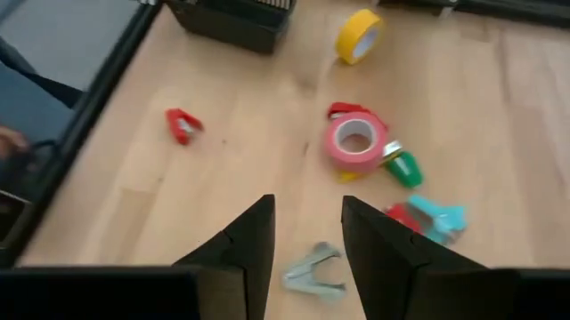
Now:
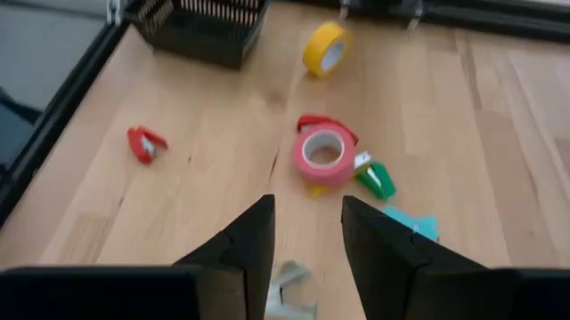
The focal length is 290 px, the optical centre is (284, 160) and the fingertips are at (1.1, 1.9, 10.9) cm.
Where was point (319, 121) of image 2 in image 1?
[350, 109]
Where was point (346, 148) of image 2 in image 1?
[376, 137]
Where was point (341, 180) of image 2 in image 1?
[370, 167]
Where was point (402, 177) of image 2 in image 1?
[430, 167]
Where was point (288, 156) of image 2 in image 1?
[319, 142]
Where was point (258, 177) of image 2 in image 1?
[290, 162]
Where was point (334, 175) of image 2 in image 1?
[364, 162]
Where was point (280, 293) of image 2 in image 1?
[312, 270]
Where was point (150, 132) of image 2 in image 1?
[186, 115]
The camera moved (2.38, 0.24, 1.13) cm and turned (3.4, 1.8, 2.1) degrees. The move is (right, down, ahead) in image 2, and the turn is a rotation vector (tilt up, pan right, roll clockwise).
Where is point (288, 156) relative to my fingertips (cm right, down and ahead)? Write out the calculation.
In image 1: (319, 142)
Lens distortion: small
Without the rotation = (319, 142) rotated by (-3.4, -1.8, -2.1) degrees = (309, 158)
Parallax in x = 309 - 288 = 21 px
Pixels from centre = 309 - 284 = 25 px
Depth = (focal length · move right - pixels from centre · move ahead) / parallax = (290 · 2.38 - 25 · 1.13) / 21 = (690.2 - 28.25) / 21 = 661.95 / 21 = 31.5 cm
Right of the camera = (x - centre x) · depth / focal length = (288 - 284) · 31.5 / 290 = 0.4 cm
Down from the camera = (y - centre y) · depth / focal length = (156 - 160) · 31.5 / 290 = -0.4 cm
From the fingertips = (right, down, depth) - fingertips = (0.4, -0.4, 31.5) - (1.1, 1.9, 10.9) = (-0.7, -2.3, 20.6) cm
Between the fingers? no
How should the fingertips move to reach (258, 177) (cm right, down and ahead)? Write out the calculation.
In image 1: (290, 162)
Lens distortion: small
Without the rotation = (290, 162) rotated by (-3.4, -1.8, -2.1) degrees = (281, 179)
Parallax in x = 281 - 258 = 23 px
Pixels from centre = 281 - 284 = -3 px
Depth = (focal length · move right - pixels from centre · move ahead) / parallax = (290 · 2.38 - (-3) · 1.13) / 23 = (690.2 - (-3.39)) / 23 = 693.59 / 23 = 30.2 cm
Right of the camera = (x - centre x) · depth / focal length = (258 - 284) · 30.2 / 290 = -2.7 cm
Down from the camera = (y - centre y) · depth / focal length = (177 - 160) · 30.2 / 290 = 1.8 cm
From the fingertips = (right, down, depth) - fingertips = (-2.7, 1.8, 30.2) - (1.1, 1.9, 10.9) = (-3.8, -0.1, 19.3) cm
Between the fingers? no
